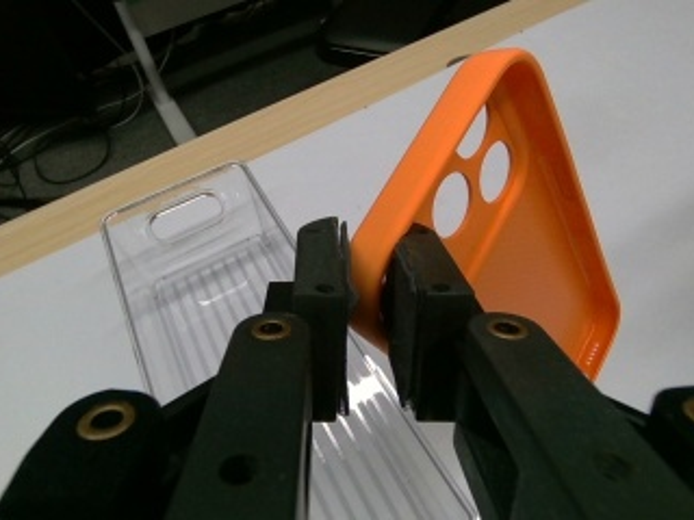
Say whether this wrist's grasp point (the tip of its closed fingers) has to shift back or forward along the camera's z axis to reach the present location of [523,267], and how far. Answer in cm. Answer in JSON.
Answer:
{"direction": "forward", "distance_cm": 5.4}

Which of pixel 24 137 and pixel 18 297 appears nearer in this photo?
pixel 18 297

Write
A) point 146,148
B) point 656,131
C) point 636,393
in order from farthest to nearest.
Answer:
point 146,148 → point 656,131 → point 636,393

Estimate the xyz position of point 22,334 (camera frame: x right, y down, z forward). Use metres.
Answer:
(-0.235, 0.054, 0.331)

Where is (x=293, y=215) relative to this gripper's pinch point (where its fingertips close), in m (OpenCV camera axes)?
(-0.049, -0.038, 0.267)

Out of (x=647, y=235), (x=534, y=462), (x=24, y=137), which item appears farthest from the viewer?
(x=24, y=137)

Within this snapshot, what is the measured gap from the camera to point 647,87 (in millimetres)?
432

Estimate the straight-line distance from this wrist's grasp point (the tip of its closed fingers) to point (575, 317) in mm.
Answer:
127

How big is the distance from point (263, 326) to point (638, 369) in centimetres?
27.4

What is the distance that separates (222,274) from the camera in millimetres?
346

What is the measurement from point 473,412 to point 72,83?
177.5cm

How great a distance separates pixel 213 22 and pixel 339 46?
4.246ft

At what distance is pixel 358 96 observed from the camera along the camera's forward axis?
506mm

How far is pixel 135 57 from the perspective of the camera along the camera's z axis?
1754 millimetres

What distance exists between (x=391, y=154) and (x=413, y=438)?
0.797 ft

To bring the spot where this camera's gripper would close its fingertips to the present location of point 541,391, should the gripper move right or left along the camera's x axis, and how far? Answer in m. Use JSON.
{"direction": "right", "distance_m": 0.018}

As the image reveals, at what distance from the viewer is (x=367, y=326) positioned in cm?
10.3

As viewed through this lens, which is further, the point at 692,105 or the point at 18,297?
the point at 692,105

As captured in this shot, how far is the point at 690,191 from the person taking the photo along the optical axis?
1.157 feet

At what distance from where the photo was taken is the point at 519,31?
1.822 ft

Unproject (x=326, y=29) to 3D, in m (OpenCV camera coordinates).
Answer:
(-0.045, -0.505, 1.026)

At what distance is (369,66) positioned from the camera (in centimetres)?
54.3

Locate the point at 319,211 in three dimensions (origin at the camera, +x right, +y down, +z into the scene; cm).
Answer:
(-2.2, -3.9, 37.8)

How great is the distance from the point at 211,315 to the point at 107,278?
0.100m

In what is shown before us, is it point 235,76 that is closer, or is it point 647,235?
point 647,235

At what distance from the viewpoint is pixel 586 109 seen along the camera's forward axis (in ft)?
1.386

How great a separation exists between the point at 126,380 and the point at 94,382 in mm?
22
